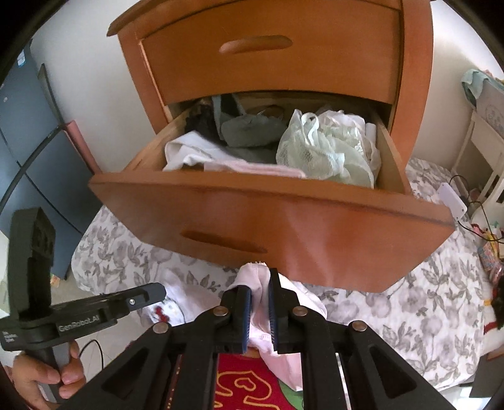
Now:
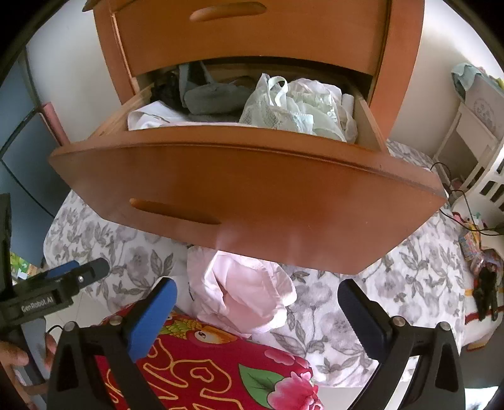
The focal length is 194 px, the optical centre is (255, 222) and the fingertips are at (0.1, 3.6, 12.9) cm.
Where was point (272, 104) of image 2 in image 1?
[307, 143]
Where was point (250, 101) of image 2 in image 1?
[285, 136]
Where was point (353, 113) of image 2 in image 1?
[376, 142]
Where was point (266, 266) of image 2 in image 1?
[297, 288]
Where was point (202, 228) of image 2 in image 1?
[245, 255]
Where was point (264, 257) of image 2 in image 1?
[300, 280]
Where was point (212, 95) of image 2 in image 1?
[247, 127]
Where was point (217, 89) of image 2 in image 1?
[251, 122]
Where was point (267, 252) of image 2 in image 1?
[303, 275]
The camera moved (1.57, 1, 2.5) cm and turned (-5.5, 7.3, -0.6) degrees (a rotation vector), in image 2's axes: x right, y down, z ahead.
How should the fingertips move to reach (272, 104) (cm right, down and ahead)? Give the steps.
Match in image 1: (307, 143)
Lens distortion: too large to triangulate
Depth ≈ 16.9 cm
Right of the camera ≈ 1.7 cm
Down from the camera ≈ -11.8 cm
Offset = (right, down, depth) - fingertips = (1.7, -11.8, 16.9) - (0.1, 3.6, 12.9) = (1.6, -15.4, 4.0) cm
Would closing now pinch that exact spot? no
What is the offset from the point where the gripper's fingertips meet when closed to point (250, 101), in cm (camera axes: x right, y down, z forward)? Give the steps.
Match in image 1: (285, 136)
Lens distortion: too large to triangulate
Depth ≈ 18.5 cm
Right of the camera ≈ -0.5 cm
Down from the camera ≈ -13.4 cm
Offset = (right, down, depth) - fingertips = (-0.5, -13.4, 18.5) - (0.1, 3.6, 12.9) = (-0.6, -17.0, 5.6) cm
Would closing now pinch that exact spot? no
